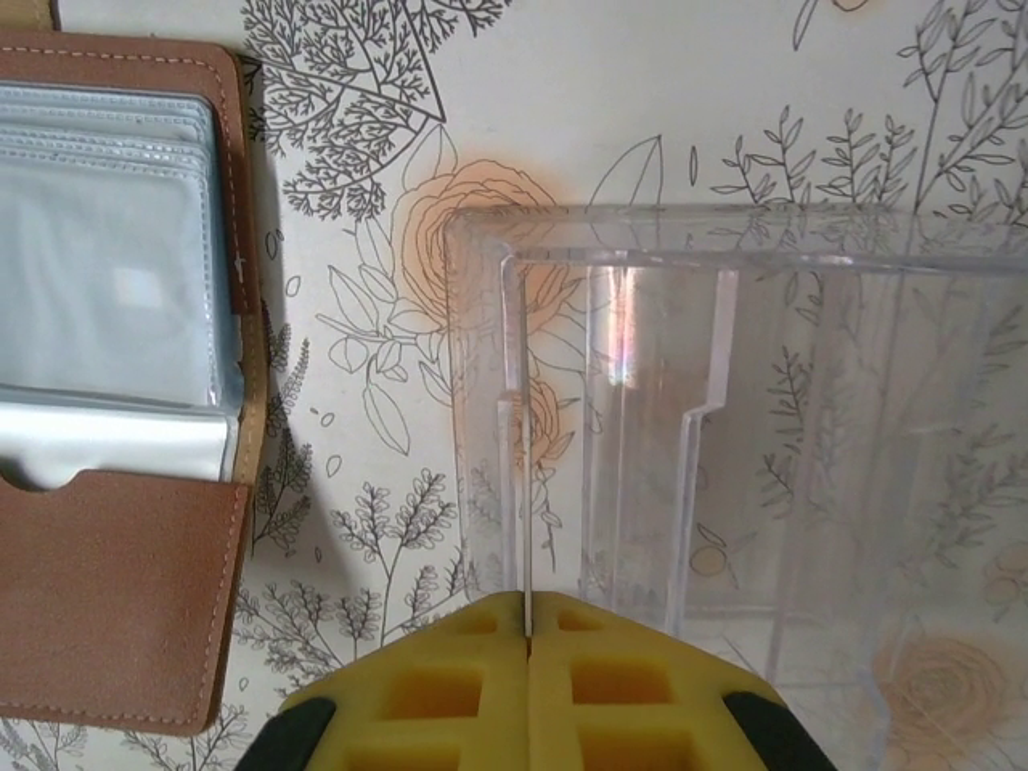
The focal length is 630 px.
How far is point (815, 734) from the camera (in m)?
0.183
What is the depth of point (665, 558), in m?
0.165
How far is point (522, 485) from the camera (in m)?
0.160
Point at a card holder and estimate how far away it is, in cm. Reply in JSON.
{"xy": [119, 558], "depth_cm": 14.8}
